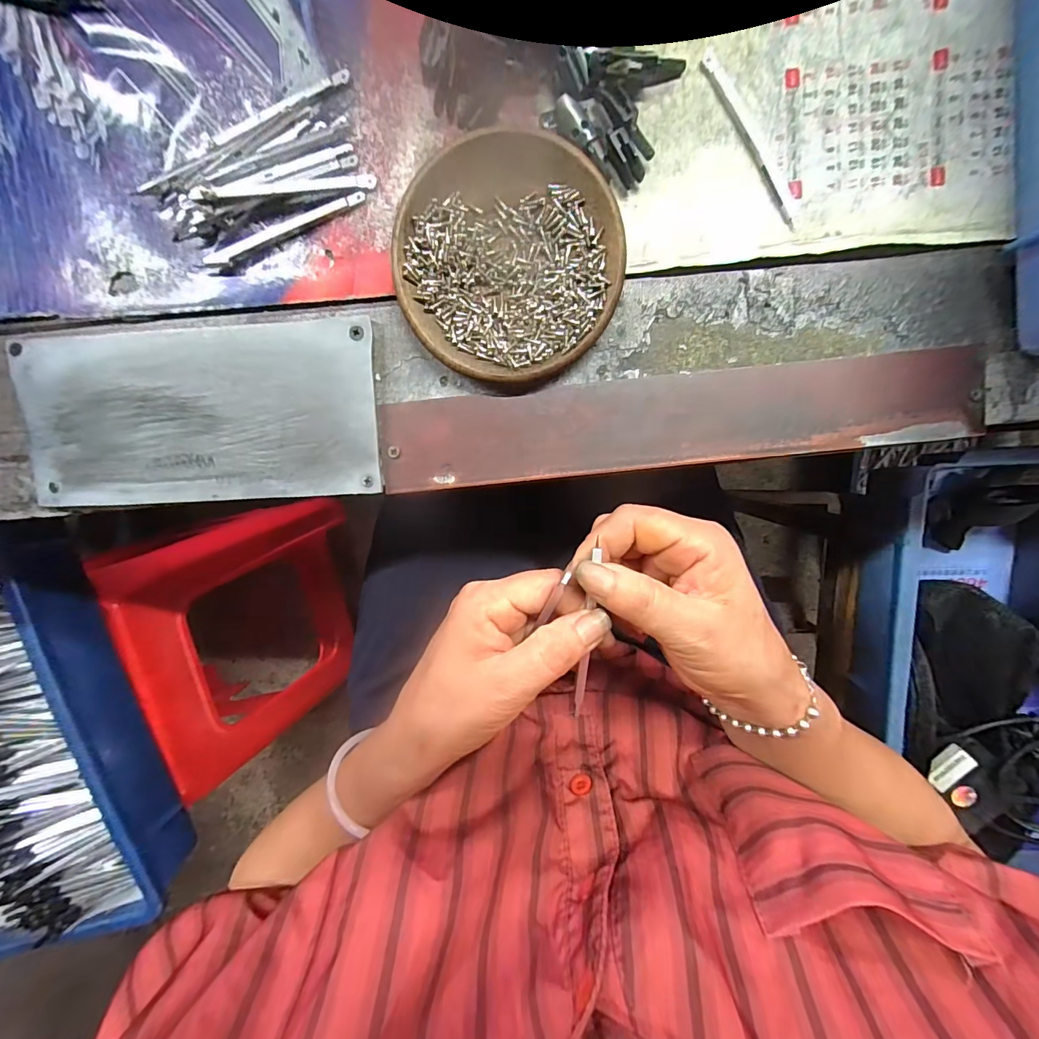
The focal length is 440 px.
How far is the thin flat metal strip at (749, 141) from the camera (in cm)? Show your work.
Endpoints: (705, 54), (793, 219)
Real span ~ 9.5 cm
Apparent span = sqrt((793 - 705)**2 + (219 - 54)**2) = 187 px
Depth = focal length * real span / apparent span = 440 * 9.5 / 187 = 22.4 cm
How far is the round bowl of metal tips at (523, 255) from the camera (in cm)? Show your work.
Endpoints: (509, 129), (509, 384)
Real span ~ 13.2 cm
Apparent span = 384 - 129 = 255 px
Depth = focal length * real span / apparent span = 440 * 13.2 / 255 = 22.8 cm
